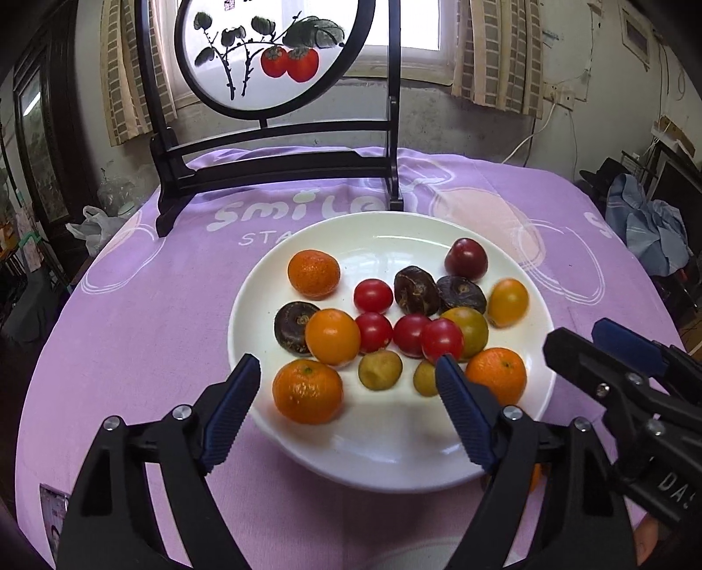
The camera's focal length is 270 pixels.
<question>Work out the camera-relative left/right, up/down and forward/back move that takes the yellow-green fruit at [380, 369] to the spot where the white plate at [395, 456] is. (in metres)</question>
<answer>0.009 to the right, 0.052 down, 0.022 back</answer>
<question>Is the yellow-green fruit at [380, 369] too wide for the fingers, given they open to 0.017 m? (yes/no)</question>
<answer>Yes.</answer>
